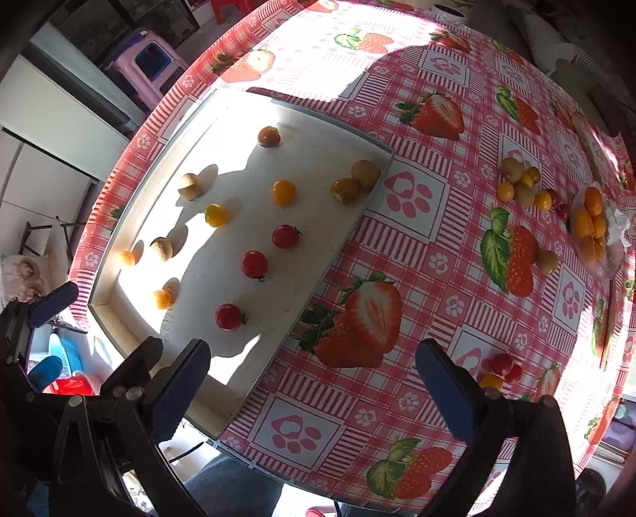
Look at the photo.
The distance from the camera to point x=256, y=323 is 202 millimetres.
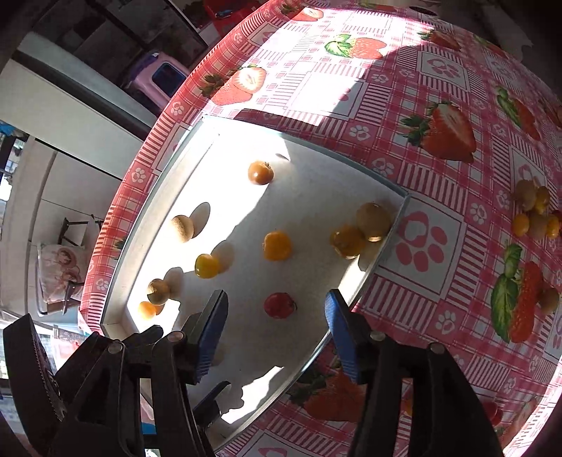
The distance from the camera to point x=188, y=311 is 188 millimetres.
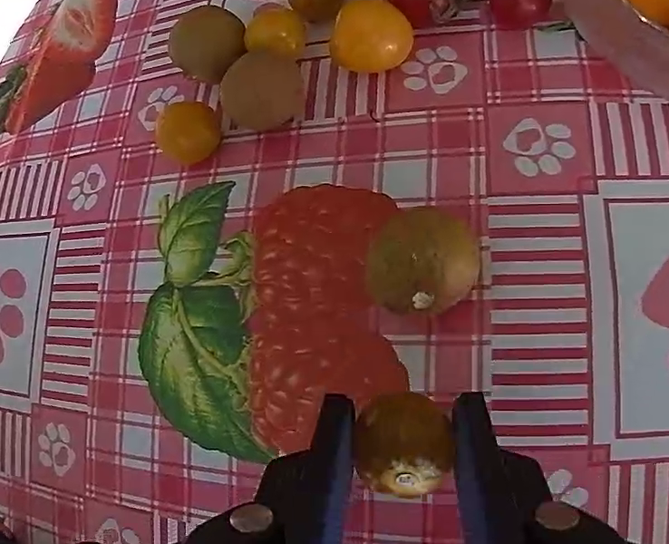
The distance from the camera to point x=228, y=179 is 171 millimetres.
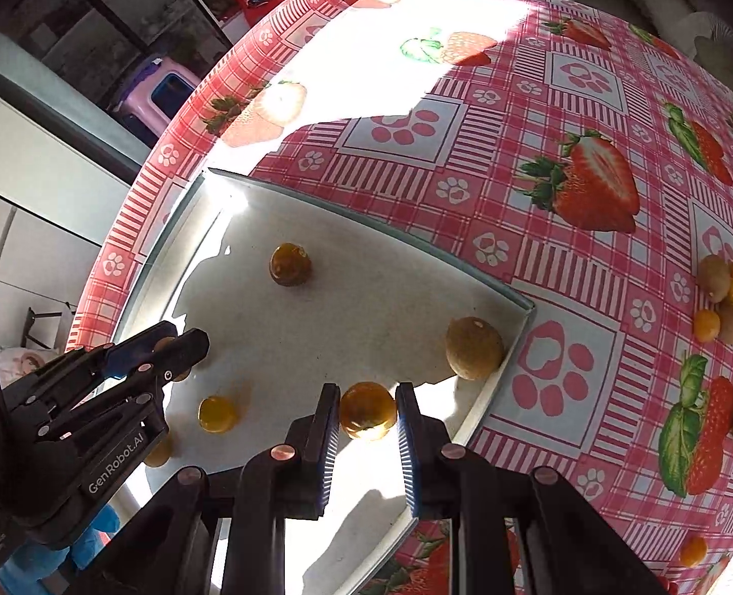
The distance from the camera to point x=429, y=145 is 177 millimetres.
